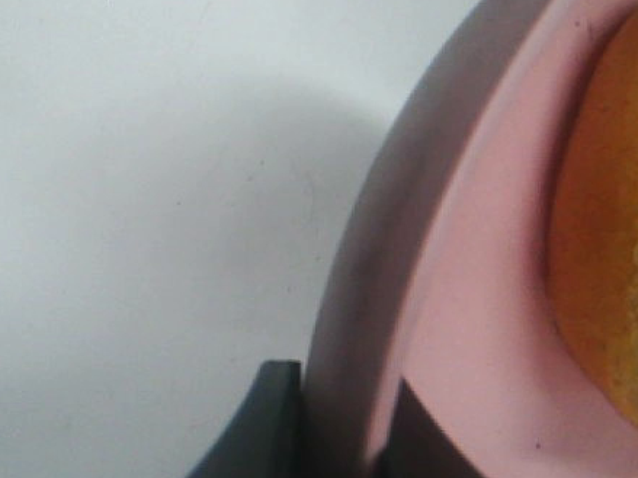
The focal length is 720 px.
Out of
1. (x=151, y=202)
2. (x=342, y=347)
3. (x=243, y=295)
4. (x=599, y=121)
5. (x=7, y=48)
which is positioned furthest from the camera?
(x=243, y=295)

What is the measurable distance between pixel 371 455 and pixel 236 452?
0.052 feet

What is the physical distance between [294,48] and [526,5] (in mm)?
200

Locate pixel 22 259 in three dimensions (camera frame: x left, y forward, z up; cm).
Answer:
(9.4, 23.4, -0.6)

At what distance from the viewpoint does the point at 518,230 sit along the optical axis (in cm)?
13.5

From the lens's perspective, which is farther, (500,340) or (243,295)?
(243,295)

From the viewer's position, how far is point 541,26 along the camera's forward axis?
0.085m

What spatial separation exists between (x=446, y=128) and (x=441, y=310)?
0.047m

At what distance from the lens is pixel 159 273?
10.42 inches

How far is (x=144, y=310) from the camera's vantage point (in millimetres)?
264

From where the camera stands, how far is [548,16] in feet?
0.282

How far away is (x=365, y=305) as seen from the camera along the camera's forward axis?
8.6cm

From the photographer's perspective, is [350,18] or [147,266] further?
[350,18]

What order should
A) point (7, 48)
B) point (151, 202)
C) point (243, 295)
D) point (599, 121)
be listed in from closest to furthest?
point (599, 121) → point (7, 48) → point (151, 202) → point (243, 295)

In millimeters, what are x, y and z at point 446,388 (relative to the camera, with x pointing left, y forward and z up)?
(-22, 128, -26)

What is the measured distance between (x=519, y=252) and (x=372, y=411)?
0.208 ft

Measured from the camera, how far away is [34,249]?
0.772 ft

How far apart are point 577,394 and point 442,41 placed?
0.721 ft

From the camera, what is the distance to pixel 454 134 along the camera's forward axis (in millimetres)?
84

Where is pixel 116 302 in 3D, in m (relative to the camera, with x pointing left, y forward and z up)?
(0.071, 0.256, -0.022)

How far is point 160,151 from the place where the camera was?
256mm

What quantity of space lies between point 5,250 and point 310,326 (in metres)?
0.131

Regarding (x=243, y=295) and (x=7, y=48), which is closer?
(x=7, y=48)
